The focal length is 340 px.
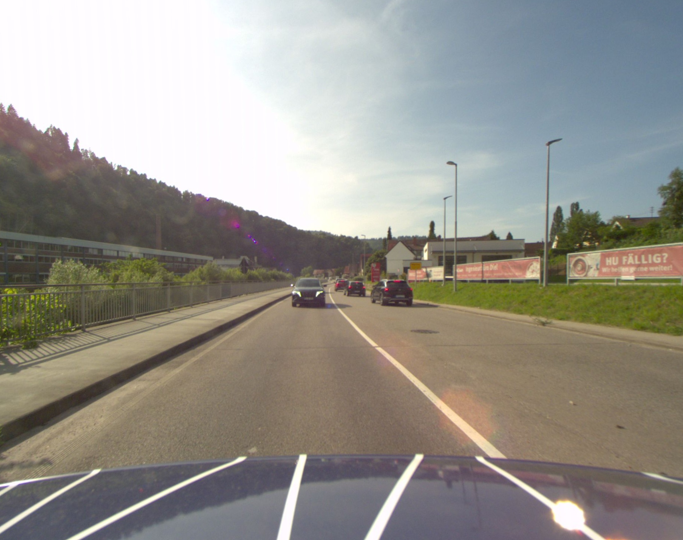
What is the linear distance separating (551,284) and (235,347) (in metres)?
11.8

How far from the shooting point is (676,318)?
888cm

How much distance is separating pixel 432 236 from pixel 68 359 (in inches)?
2060

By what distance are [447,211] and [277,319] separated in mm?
16117

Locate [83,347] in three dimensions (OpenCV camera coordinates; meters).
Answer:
(-5.50, 1.63, 6.64)

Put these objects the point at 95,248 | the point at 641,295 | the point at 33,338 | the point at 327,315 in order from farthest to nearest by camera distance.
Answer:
1. the point at 95,248
2. the point at 641,295
3. the point at 327,315
4. the point at 33,338

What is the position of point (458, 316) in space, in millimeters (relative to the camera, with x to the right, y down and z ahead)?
(2895, 1203, 9148)

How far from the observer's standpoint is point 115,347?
666cm

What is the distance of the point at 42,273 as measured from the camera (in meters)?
64.4

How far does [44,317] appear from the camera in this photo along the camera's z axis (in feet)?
24.7

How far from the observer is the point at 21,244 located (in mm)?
66939

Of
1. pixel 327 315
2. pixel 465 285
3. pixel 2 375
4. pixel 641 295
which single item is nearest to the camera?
pixel 2 375

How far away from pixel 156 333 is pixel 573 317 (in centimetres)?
1081

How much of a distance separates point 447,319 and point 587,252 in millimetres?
8224

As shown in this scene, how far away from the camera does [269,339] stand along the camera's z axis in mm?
9296

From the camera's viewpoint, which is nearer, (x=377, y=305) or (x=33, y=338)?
(x=33, y=338)

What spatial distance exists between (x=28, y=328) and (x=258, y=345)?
510 cm

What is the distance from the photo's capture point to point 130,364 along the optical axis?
18.4ft

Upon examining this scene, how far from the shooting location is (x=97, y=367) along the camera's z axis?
534 centimetres

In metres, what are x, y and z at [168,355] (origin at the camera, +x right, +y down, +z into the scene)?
(-3.51, 1.72, 6.51)

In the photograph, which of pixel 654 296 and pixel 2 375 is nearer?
pixel 2 375

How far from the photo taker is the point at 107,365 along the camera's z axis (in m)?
5.50

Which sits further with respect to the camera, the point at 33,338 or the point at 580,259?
the point at 580,259
